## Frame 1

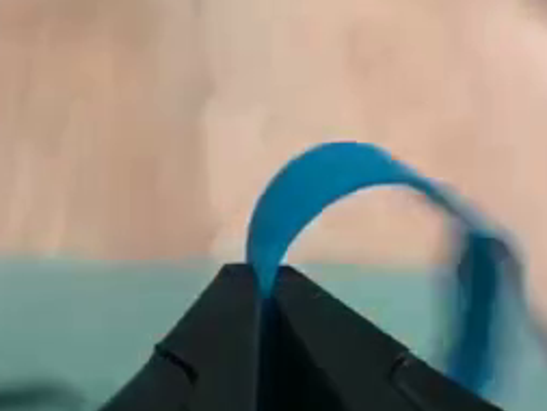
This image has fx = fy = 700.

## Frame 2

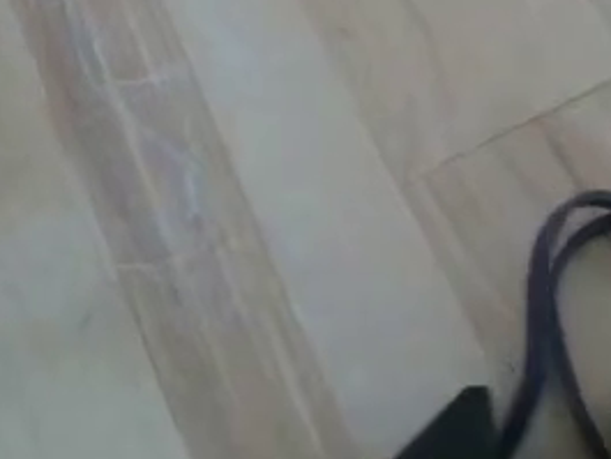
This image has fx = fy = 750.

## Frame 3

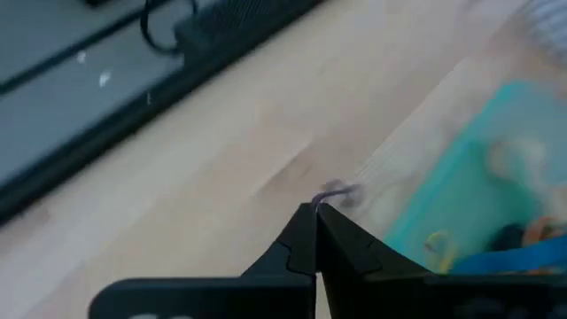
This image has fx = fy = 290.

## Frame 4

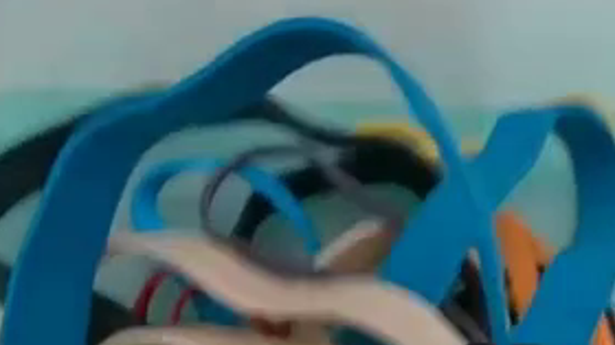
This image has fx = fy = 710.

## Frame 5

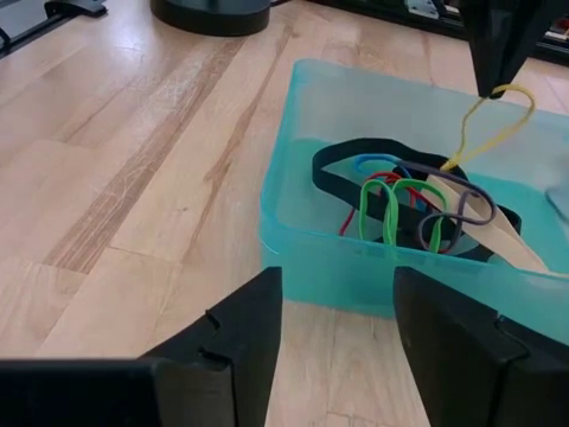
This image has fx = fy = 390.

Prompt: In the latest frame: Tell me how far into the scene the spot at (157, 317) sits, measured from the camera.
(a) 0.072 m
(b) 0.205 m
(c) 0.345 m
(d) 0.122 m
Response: (b)

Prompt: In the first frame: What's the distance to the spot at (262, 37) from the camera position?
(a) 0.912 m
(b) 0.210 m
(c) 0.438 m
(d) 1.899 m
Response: (c)

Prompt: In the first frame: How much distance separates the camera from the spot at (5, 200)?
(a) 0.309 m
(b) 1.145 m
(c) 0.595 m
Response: (a)

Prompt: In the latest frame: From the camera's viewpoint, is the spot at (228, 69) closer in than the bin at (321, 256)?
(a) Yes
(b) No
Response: (b)

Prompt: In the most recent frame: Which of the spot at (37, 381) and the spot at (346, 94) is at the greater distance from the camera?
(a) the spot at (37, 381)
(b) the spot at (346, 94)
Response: (b)

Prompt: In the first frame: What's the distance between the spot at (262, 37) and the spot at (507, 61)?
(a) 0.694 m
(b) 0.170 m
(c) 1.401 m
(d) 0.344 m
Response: (b)

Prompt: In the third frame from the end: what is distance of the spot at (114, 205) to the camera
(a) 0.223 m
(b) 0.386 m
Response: (a)

